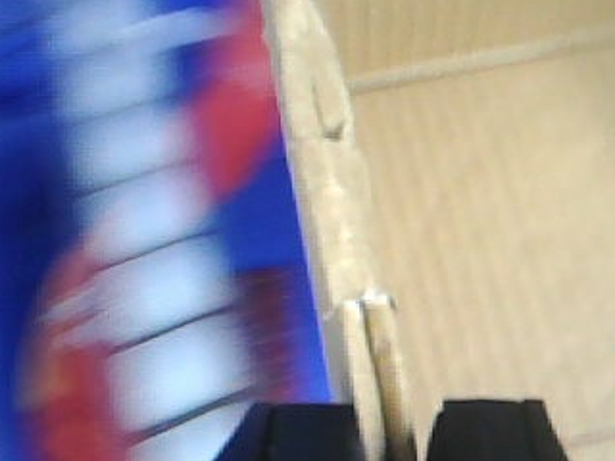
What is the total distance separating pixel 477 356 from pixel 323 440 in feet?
0.71

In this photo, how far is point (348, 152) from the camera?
0.411 ft

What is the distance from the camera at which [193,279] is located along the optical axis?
35.7 centimetres

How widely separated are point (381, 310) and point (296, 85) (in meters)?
0.03

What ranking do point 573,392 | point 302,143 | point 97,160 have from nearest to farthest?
point 302,143
point 573,392
point 97,160

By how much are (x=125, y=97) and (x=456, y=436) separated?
321 mm

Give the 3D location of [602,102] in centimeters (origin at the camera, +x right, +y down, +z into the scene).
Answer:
(10.5, -4.6, 33.1)

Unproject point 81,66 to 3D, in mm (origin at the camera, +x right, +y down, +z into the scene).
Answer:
(-94, -69, 405)

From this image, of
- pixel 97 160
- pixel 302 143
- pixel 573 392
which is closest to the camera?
pixel 302 143

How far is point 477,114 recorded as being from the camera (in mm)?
339

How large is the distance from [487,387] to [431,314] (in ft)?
0.10

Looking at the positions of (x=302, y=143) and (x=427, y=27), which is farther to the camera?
(x=427, y=27)

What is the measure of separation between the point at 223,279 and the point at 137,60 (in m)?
0.11

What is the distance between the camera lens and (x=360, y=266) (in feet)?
0.39

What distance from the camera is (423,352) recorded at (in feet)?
1.02

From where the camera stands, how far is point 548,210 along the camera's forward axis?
32.2 centimetres

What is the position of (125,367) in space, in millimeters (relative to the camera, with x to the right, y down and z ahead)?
(-63, 48, 342)

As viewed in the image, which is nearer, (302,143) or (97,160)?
(302,143)

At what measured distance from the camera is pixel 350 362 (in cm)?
11.2

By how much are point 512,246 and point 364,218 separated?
207 mm

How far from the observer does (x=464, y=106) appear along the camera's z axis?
341 mm

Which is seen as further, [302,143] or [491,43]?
[491,43]

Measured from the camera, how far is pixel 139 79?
0.40 meters
